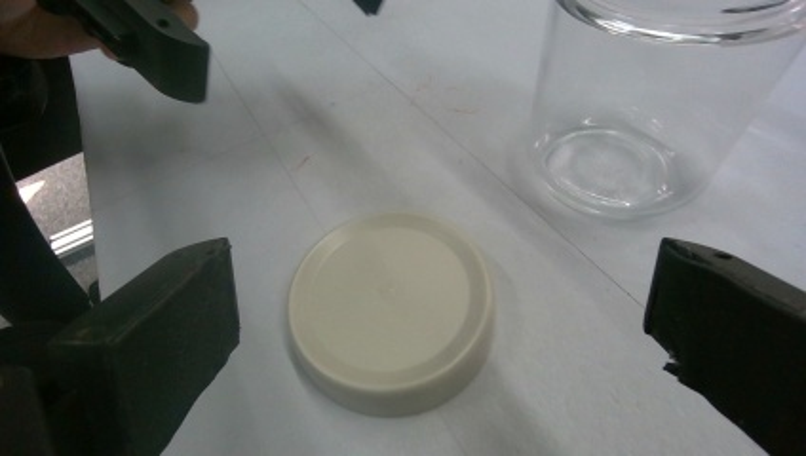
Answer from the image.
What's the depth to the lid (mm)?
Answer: Depth: 157 mm.
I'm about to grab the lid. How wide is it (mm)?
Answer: Around 76 mm across.
